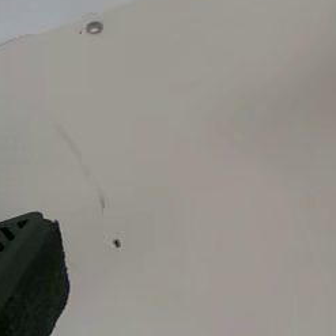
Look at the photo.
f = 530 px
How far back is point [86, 140] relative to point [268, 324], as seen by the camera (mm)?
Answer:
Point [86, 140] sits 93 mm further back.
Tell me how far into the scene point [6, 188] sits, measured from the camera. Report lengths in mm.
Answer:
Roughly 438 mm from the viewpoint.
Distance of point [6, 188] relative to point [133, 162] (mm)?
Answer:
The distance is about 101 mm.
Let me know the depth of point [211, 46]. Report lengths in mm.
Answer:
Depth: 463 mm.
So is point [133, 162] further from the camera than 1000 mm, would you say? (yes/no)
Answer:
No.
Is point [124, 285] out past 800 mm from the camera? (yes/no)
Answer:
No.
What is the depth value of point [35, 237] (mm)?
Answer:
The camera is 114 mm from point [35, 237].
